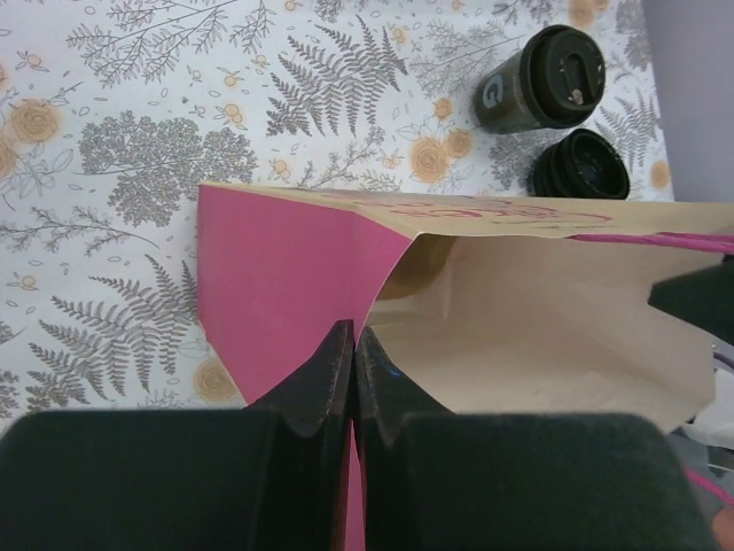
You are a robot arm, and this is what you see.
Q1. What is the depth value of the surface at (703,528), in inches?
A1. 1.1

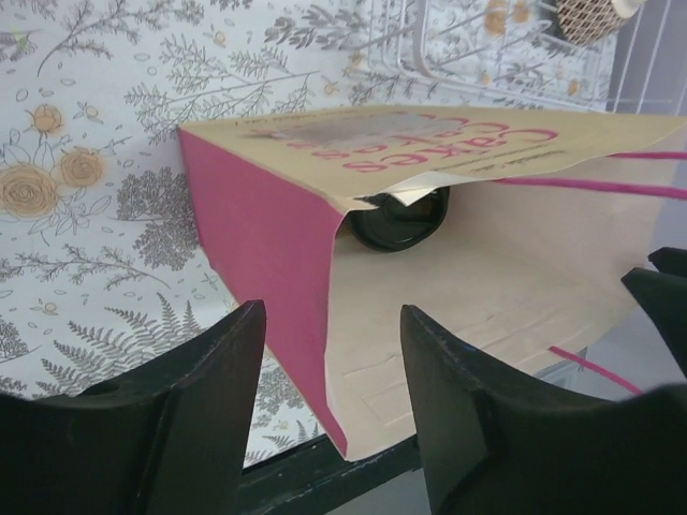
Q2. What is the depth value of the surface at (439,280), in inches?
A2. 12.0

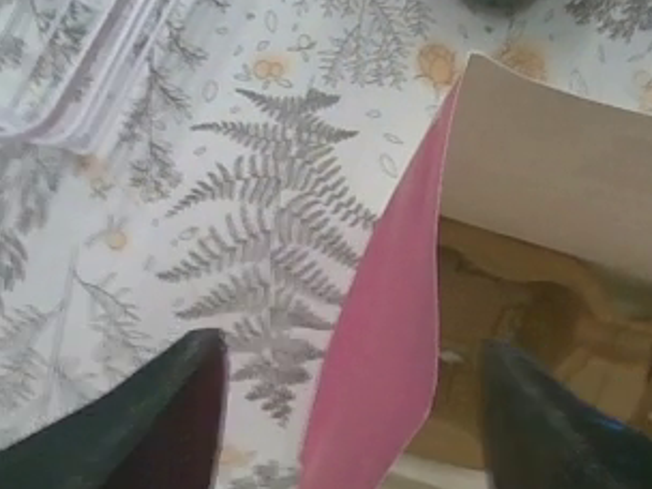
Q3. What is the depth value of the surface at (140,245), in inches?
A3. 15.6

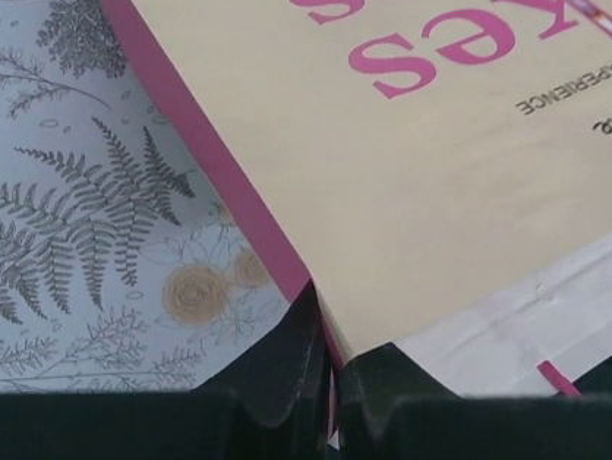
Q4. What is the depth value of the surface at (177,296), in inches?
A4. 14.2

